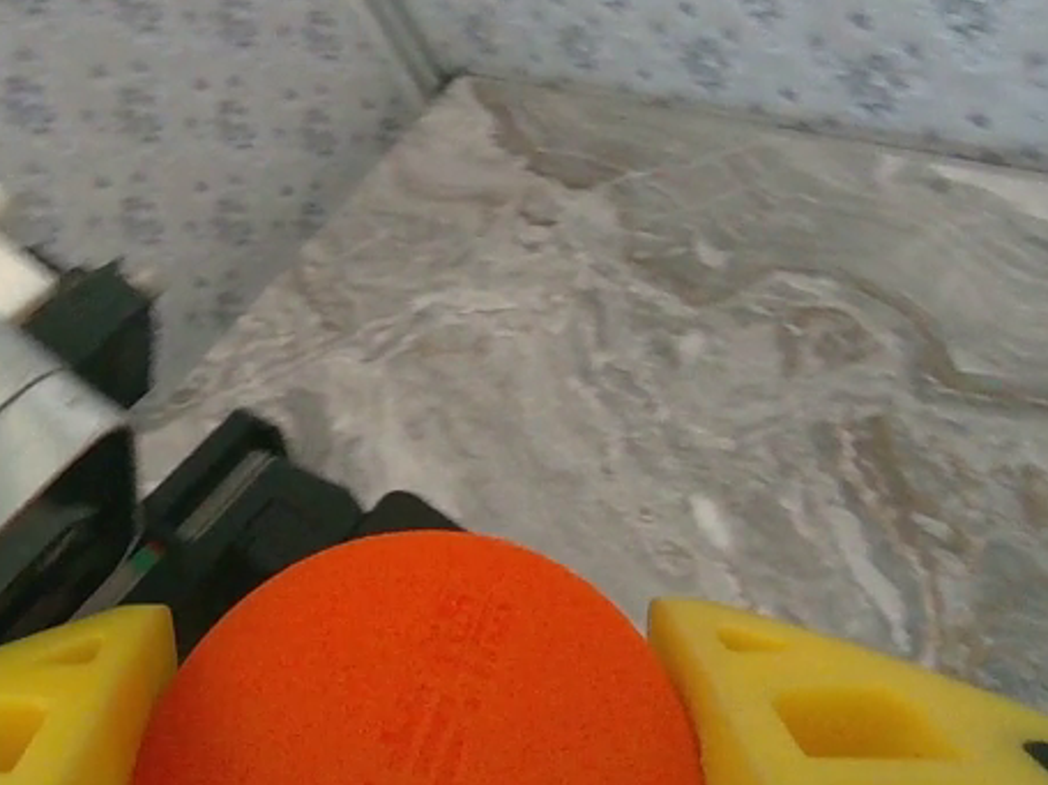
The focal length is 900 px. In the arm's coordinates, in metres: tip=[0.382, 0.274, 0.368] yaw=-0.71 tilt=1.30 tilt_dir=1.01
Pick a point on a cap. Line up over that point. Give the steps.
Cap: pixel (418, 698)
Where the gripper would land: (407, 647)
Gap right in the image ≈ 0.006 m
Gap up in the image ≈ -0.010 m
Image right, in the arm's axes = (cos(yaw), sin(yaw)) = (cos(-0.71), sin(-0.71)) = (0.758, -0.652)
Image up, in the arm's axes = (-sin(yaw), cos(yaw)) = (0.652, 0.758)
Move = gap right · image right + gap up · image up = 0.006 · (0.758, -0.652) + (-0.010) · (0.652, 0.758) = (-0.002, -0.011) m
New position = tip + move = (0.382, 0.274) + (-0.002, -0.011) = (0.380, 0.263) m
Length of the move = √((-0.002)² + (-0.011)²) = 0.011 m
Already lined up (within 0.02 m)? 0.011 < 0.02, so yes
